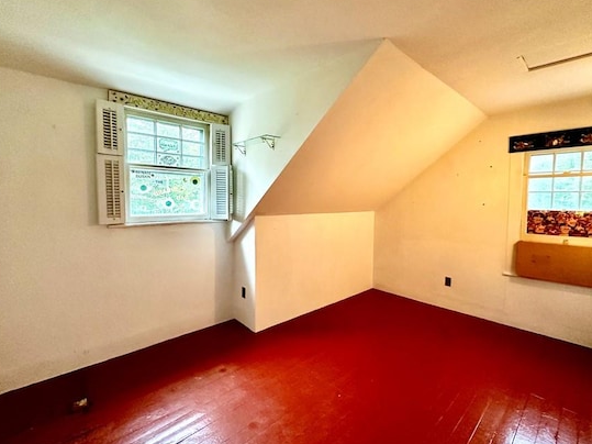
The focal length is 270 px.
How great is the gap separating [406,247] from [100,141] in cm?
396

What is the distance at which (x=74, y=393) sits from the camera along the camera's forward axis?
2.15 meters

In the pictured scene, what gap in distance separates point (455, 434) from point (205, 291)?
2554 mm

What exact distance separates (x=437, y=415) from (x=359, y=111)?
2.28 metres

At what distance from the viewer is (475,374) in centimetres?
235

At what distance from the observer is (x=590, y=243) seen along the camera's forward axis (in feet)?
8.77

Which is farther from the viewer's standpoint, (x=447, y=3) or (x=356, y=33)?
(x=356, y=33)

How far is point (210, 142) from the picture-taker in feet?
9.93

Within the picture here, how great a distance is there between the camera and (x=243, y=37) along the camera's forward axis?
169 centimetres

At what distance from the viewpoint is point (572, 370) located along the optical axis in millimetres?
2363

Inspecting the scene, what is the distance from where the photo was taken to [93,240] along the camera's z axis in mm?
2470

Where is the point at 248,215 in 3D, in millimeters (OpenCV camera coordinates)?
(-502, -72, 2943)

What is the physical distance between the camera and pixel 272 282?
3231 mm

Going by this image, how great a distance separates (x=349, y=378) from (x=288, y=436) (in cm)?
76

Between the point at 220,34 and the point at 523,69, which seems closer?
the point at 220,34

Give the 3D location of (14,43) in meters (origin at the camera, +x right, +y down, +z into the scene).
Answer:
(-1.78, -1.13, 1.72)

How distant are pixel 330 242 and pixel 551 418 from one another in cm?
257

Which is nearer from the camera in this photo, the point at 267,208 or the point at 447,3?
the point at 447,3

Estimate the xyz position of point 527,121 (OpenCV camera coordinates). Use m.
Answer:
(2.58, -1.12, 2.96)

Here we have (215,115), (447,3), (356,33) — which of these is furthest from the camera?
(215,115)

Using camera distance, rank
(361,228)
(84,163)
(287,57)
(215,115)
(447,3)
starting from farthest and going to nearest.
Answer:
(361,228) → (215,115) → (84,163) → (287,57) → (447,3)

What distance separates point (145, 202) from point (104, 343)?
1.34 m

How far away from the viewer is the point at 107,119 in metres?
2.39
